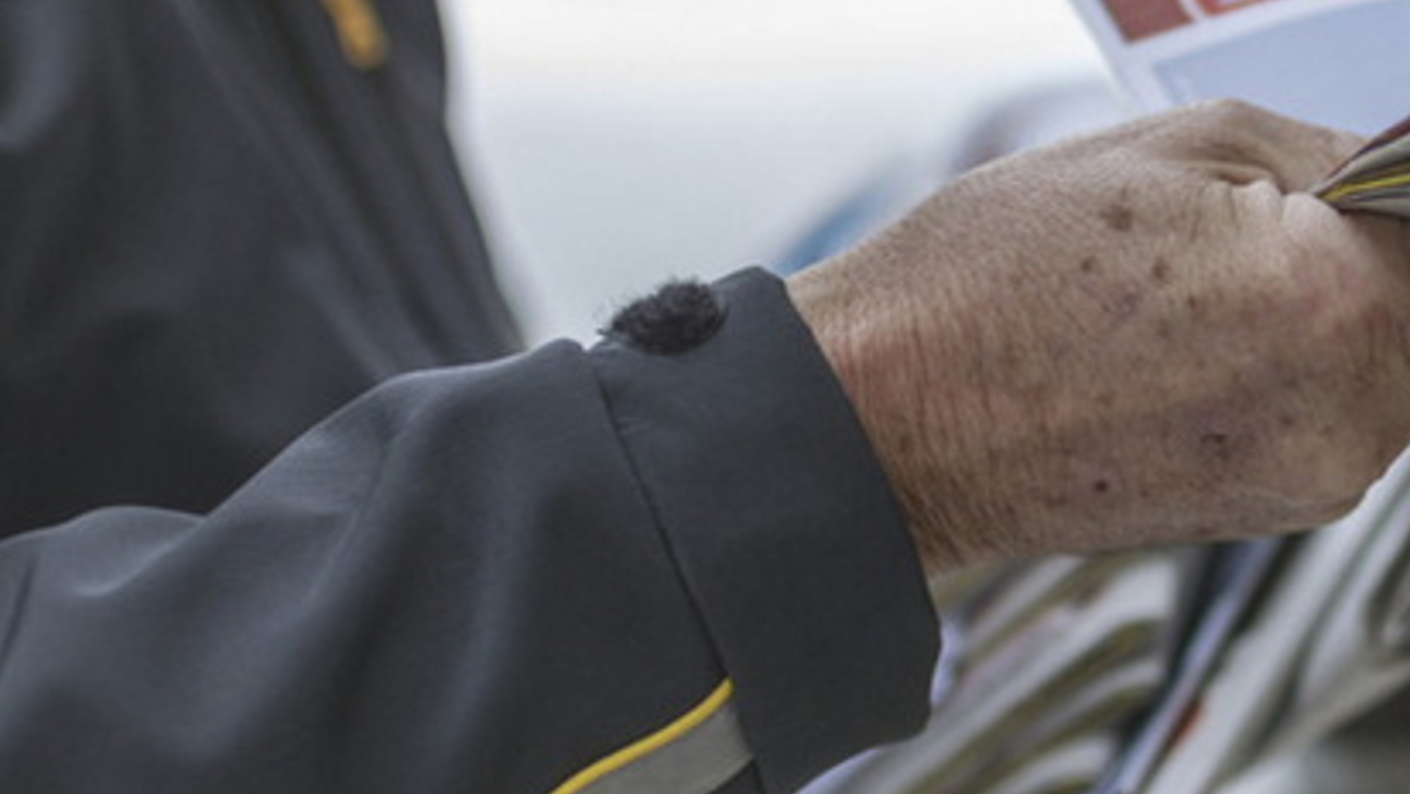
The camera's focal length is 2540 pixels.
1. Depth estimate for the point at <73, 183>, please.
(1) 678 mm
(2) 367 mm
1
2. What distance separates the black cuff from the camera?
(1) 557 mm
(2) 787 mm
1
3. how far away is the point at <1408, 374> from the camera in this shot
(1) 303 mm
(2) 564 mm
2
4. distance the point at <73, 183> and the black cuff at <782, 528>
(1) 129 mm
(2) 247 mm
2
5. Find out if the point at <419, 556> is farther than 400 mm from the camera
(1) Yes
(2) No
1
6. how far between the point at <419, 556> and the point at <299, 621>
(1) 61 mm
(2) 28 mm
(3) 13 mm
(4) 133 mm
2
